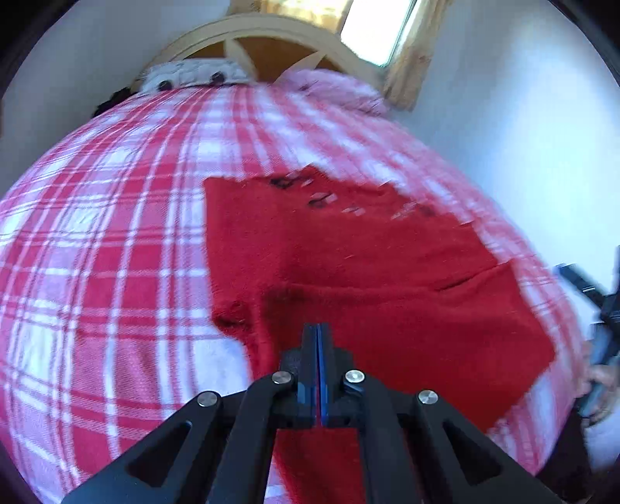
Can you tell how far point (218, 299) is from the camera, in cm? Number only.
15.2

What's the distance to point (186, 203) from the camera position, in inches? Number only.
9.0

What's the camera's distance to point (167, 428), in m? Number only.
0.048

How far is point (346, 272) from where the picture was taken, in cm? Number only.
19.5

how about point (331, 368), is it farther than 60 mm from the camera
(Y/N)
Y

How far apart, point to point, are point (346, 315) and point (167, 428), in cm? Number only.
13.6

